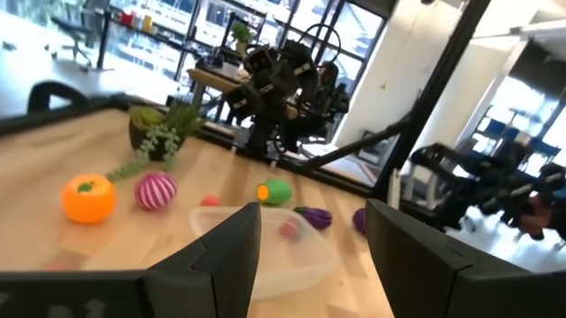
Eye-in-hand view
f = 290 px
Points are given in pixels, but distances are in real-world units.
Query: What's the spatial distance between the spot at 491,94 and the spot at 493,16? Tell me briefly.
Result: roughly 3.4 feet
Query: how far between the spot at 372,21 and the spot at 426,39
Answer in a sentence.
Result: That's roughly 2.9 feet.
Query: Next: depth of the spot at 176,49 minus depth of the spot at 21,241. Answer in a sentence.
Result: Depth difference is 11.8 feet.
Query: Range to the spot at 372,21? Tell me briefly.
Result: 14.3 feet from the camera.
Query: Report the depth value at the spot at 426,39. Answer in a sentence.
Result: The depth is 14.4 feet.
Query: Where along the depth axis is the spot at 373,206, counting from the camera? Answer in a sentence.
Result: The camera is 0.3 feet from the spot at 373,206.
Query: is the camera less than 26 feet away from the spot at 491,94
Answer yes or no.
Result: Yes.
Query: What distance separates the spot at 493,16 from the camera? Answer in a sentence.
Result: The depth is 11.3 feet.
